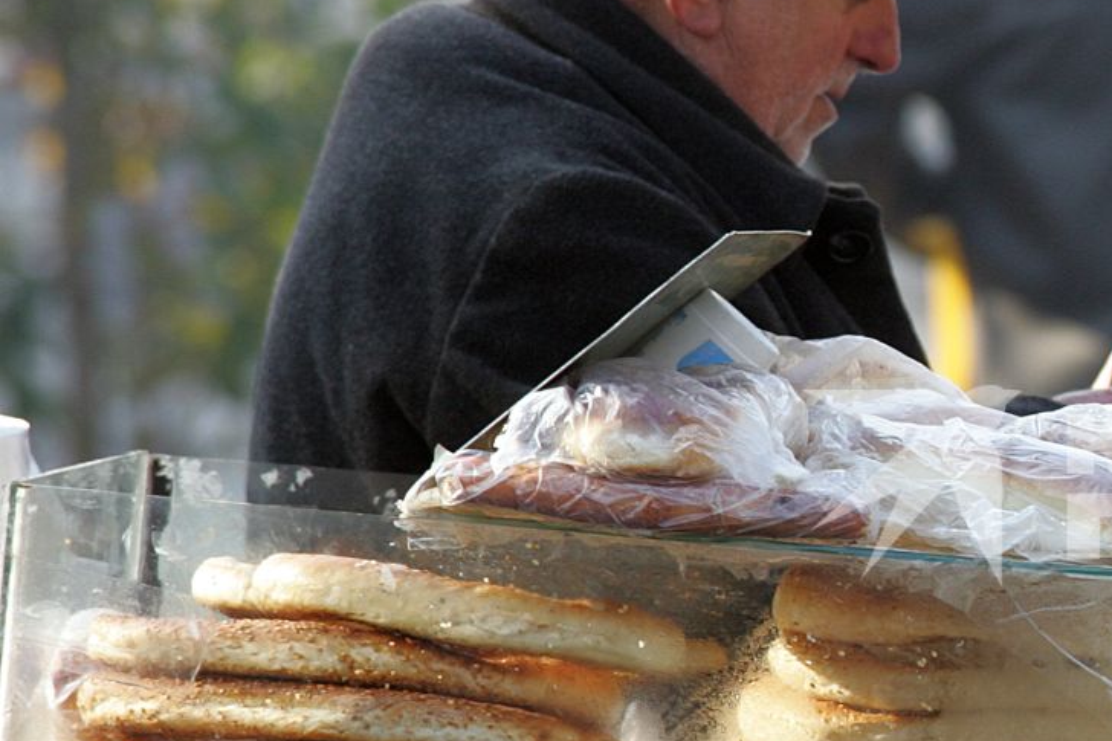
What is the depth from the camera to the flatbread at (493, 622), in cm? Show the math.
Opposite edges: (197, 568), (726, 652)
Physical size across the view ≈ 27.4 cm
Size in the image = √((726 - 197)² + (652 - 568)²) = 536 px
Focal length ≈ 16630 px
Depth = focal length × physical size / size in the image = 16630 × 27.4 / 536 = 850.1 cm
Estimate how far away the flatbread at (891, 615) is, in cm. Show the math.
Opposite edges: (775, 593), (985, 637)
Physical size across the view ≈ 11.0 cm
Size in the image = √((985 - 775)² + (637 - 593)²) = 215 px
Depth = focal length × physical size / size in the image = 16630 × 11.0 / 215 = 850.8 cm
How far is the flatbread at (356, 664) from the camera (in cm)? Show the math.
Opposite edges: (85, 630), (627, 692)
Physical size across the view ≈ 27.9 cm
Size in the image = √((627 - 85)² + (692 - 630)²) = 546 px
Depth = focal length × physical size / size in the image = 16630 × 27.9 / 546 = 849.8 cm
